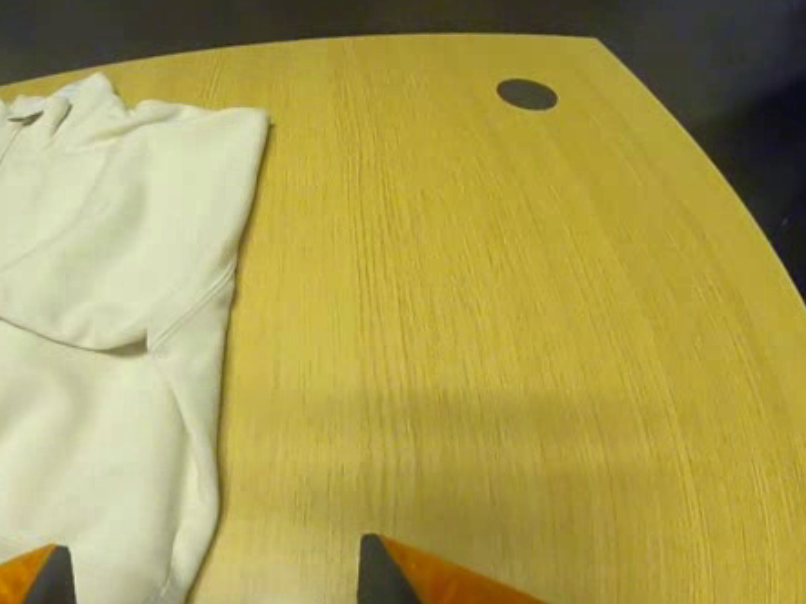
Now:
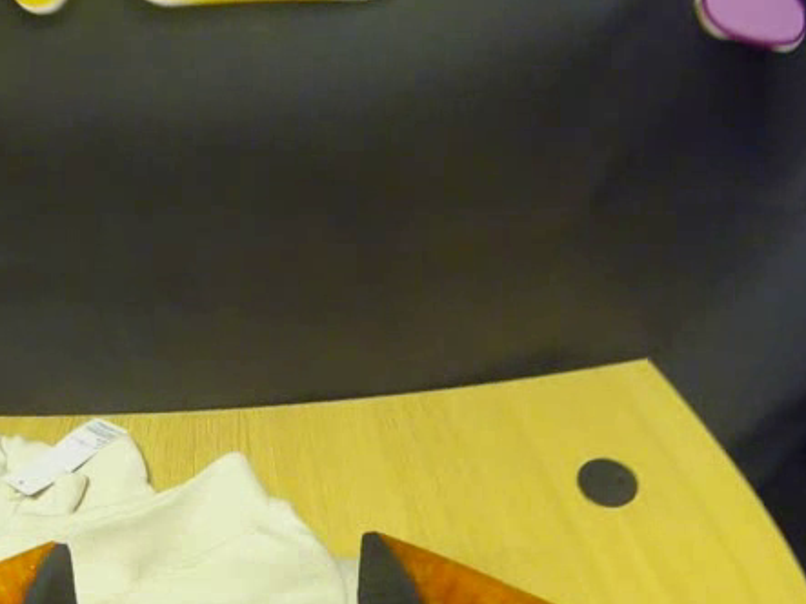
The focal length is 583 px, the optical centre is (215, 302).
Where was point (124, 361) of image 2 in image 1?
[126, 22]
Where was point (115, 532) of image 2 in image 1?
[106, 113]
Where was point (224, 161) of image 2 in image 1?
out of view
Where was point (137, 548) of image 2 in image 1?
[118, 117]
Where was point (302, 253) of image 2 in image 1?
out of view
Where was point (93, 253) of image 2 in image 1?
out of view
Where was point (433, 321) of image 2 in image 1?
out of view
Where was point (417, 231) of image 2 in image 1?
out of view
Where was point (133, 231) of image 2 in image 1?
out of view
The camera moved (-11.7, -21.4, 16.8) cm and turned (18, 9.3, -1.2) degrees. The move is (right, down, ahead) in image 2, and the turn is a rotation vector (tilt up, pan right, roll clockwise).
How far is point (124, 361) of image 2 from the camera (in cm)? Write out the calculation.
In image 1: (126, 22)
Lens distortion: too large to triangulate
Estimated depth: about 45.7 cm
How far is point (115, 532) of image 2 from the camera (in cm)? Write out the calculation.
In image 1: (106, 113)
Lens distortion: too large to triangulate
Estimated depth: about 36.2 cm
